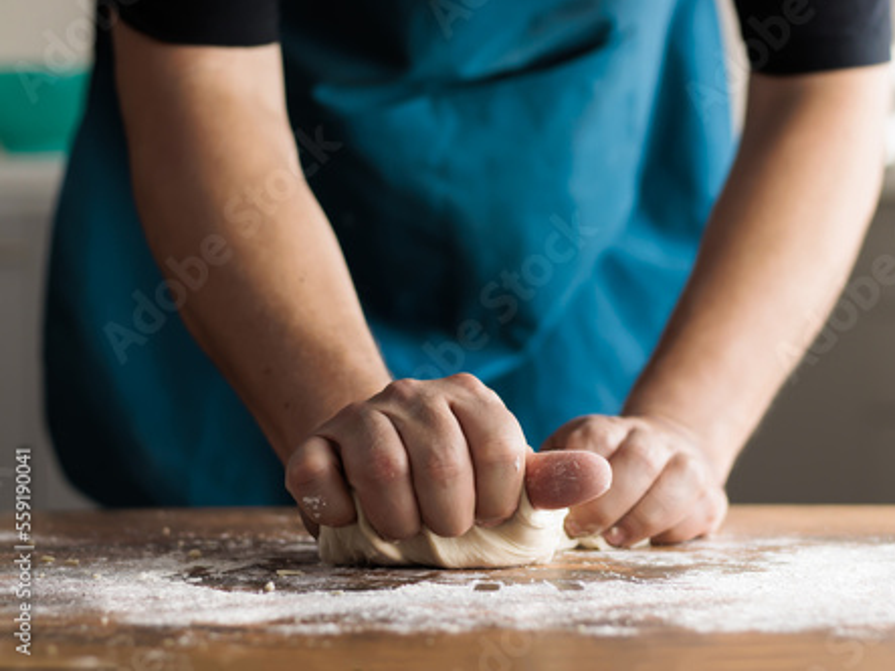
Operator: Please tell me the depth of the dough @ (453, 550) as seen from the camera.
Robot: 29.3 inches
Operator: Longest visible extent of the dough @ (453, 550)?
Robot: 4.5 inches
